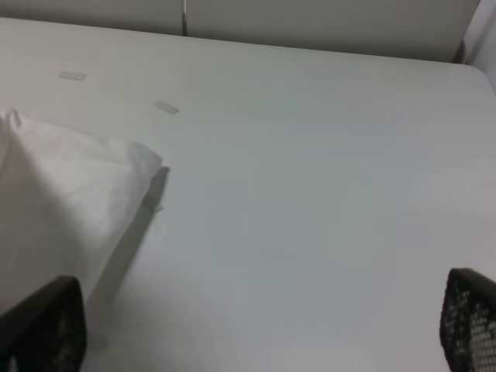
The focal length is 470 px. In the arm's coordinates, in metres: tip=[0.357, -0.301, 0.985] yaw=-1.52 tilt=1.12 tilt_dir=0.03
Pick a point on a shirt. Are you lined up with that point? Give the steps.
Shirt: pixel (63, 187)
Where the gripper would land if lowered vertically: below the picture
Error right in the picture ≈ -0.159 m
Error up in the picture ≈ 0.227 m
Picture right, in the arm's axes = (cos(yaw), sin(yaw)) = (cos(-1.52), sin(-1.52)) = (0.051, -0.999)
Picture up, in the arm's axes = (-sin(yaw), cos(yaw)) = (0.999, 0.051)
Move = error right × picture right + error up × picture up = -0.159 × (0.051, -0.999) + 0.227 × (0.999, 0.051) = (0.219, 0.170) m
Goal = tip + move = (0.357, -0.301) + (0.219, 0.170) = (0.576, -0.131) m
Length of the move = √(0.219² + 0.170²) = 0.277 m
Lined up (within 0.02 m)? 0.277 ≥ 0.02, so no
